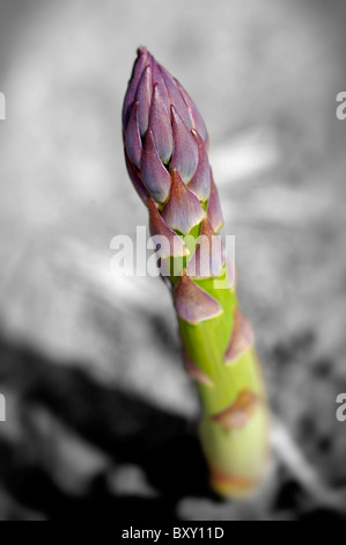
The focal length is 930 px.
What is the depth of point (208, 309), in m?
0.20
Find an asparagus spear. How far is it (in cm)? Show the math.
Location: (196, 270)
Endpoints: (144, 48), (251, 489)
Size in the image = sqrt((251 - 144)^2 + (489 - 48)^2) = 454 px
Actual size: about 9.6 cm
Distance from the camera = focal length * actual size / size in the image = 930 * 9.6 / 454 = 19.7 cm
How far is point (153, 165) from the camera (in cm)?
18.8
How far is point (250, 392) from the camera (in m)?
0.23
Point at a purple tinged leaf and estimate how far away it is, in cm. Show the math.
Location: (161, 125)
Endpoints: (155, 85), (166, 162)
Size in the image = sqrt((166 - 155)^2 + (162 - 85)^2) = 78 px
Actual size: about 1.6 cm
Distance from the camera = focal length * actual size / size in the image = 930 * 1.6 / 78 = 19.1 cm
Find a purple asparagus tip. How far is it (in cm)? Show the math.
Location: (164, 137)
Endpoints: (141, 46), (188, 225)
Size in the image = sqrt((188 - 141)^2 + (225 - 46)^2) = 185 px
Actual size: about 3.7 cm
Distance from the camera = focal length * actual size / size in the image = 930 * 3.7 / 185 = 18.6 cm
